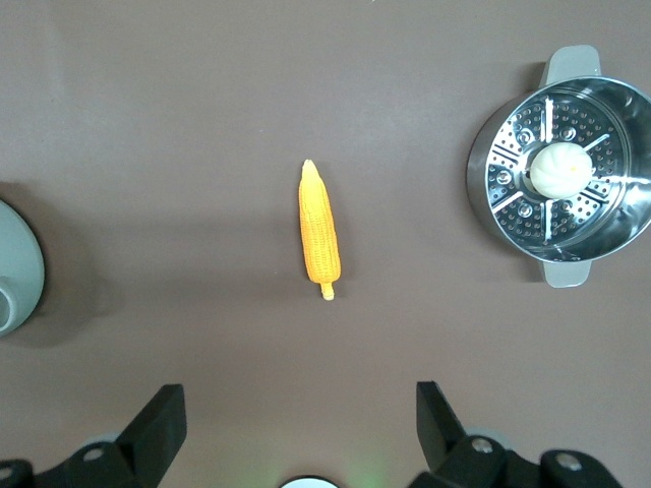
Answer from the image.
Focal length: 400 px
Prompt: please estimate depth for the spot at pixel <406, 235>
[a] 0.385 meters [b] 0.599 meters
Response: b

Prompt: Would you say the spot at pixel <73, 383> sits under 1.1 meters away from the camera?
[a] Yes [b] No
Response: a

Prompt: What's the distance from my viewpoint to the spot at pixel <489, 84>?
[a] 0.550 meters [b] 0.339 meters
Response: a

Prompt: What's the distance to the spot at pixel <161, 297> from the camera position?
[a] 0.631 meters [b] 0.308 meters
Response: a

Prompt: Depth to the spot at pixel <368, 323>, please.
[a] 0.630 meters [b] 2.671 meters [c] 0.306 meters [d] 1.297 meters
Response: a

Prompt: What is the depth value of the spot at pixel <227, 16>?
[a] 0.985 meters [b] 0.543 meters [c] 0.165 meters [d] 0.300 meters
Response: b

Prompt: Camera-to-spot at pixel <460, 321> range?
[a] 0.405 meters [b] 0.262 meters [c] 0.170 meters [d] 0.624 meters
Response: d

